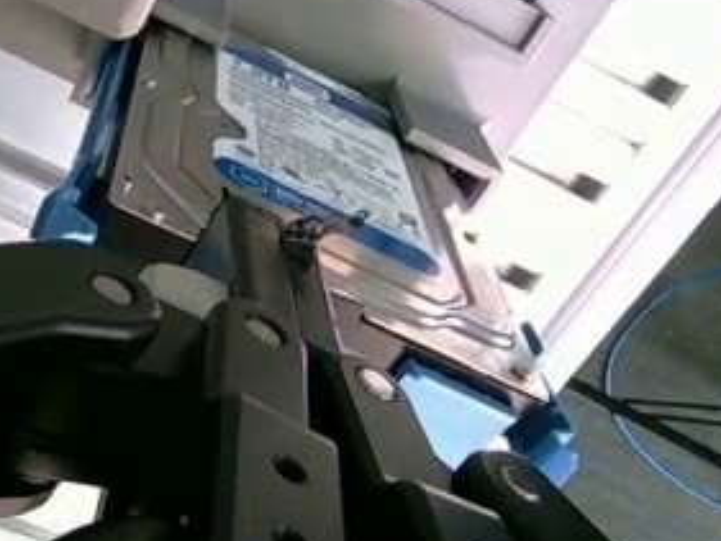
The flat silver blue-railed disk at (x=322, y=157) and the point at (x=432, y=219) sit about 3.2 centimetres from each other.
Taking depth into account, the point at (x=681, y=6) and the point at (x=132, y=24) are 21.7 centimetres apart.
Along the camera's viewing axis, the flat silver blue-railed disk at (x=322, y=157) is 26.0 centimetres out.
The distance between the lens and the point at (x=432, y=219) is 26.7 centimetres.
